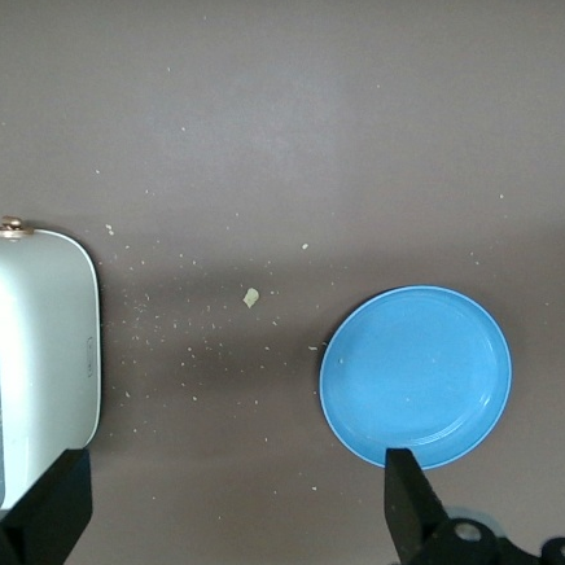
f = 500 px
[request] Moving forward 8.2 centimetres along where it's aimed, does the hand stay short of the toaster at (0, 302)?
[reply] Yes
[request] What is the lateral distance, with direction, from the gripper tips to the plate at (415, 375)?
[reply] 16.1 centimetres to the right
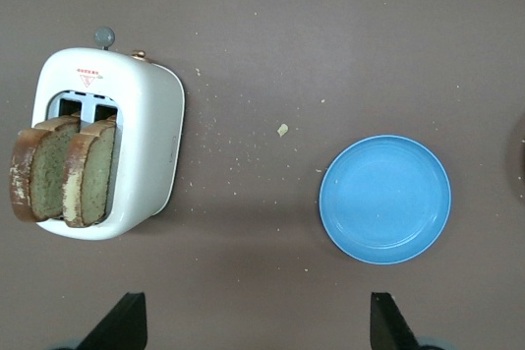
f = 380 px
[request] Moving forward 50 centimetres along where it's aimed, does the hand stay short of the slice at (36, 171)?
[reply] No
[request] What is the lateral distance, with direction, from the gripper tips to the slice at (36, 171)?
[reply] 23.2 centimetres to the left
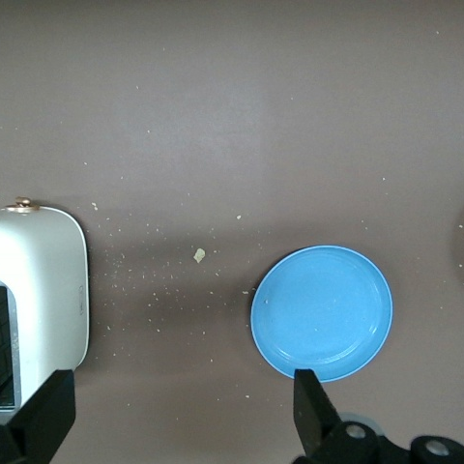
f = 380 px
[request] Moving forward 79 centimetres along where it's aimed, does the hand stay short of the plate at (323, 304)?
[reply] No
[request] What is the lateral distance, with direction, from the gripper tips to the plate at (323, 304)?
[reply] 17.1 centimetres to the right
